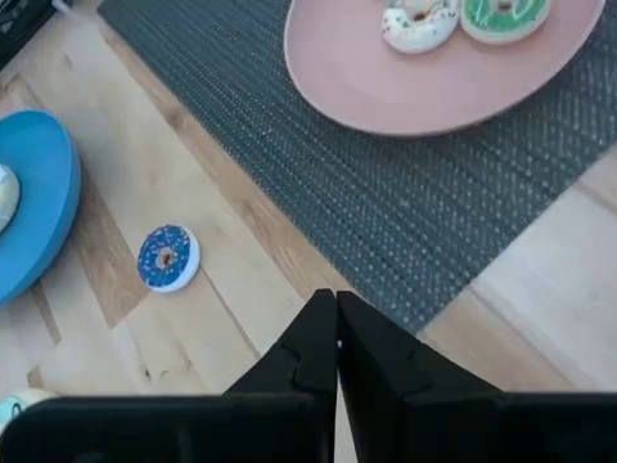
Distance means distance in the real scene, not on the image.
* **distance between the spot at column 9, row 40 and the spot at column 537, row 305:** 0.609 m
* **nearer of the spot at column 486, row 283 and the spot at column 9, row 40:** the spot at column 486, row 283
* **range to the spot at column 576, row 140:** 0.236 m
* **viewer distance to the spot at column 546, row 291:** 0.219 m
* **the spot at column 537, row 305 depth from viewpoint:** 0.219 m
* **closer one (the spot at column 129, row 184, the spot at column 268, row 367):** the spot at column 268, row 367
